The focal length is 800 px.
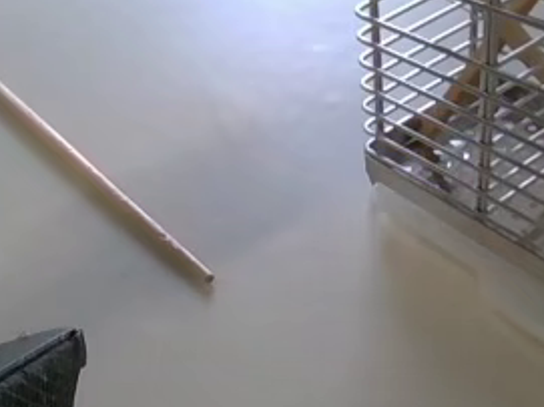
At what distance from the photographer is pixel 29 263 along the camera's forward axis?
1.160ft

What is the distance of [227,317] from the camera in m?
0.309

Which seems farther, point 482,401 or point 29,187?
point 29,187

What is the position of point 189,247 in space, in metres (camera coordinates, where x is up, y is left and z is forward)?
(-0.020, 0.036, 0.346)

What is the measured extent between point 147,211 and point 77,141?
0.271 feet

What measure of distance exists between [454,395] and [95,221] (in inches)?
7.42

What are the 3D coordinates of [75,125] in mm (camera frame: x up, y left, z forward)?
(42, 108, 441)

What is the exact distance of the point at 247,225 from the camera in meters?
0.352

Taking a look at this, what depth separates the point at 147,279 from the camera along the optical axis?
1.092 feet

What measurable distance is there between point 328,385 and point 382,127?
0.119 m

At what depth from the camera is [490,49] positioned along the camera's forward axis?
26.9 cm

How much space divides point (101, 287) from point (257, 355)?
3.25 inches

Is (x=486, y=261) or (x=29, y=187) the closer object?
(x=486, y=261)

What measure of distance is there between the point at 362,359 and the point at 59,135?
0.226 m

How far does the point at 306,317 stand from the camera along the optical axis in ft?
0.993

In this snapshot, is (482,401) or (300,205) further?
(300,205)

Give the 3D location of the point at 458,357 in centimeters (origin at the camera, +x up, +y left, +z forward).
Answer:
(-5.4, -6.5, 27.6)

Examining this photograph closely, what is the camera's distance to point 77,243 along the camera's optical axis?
1.178ft

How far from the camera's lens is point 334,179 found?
14.55 inches

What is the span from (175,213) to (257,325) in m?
0.085

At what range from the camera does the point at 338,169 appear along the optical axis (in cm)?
37.5
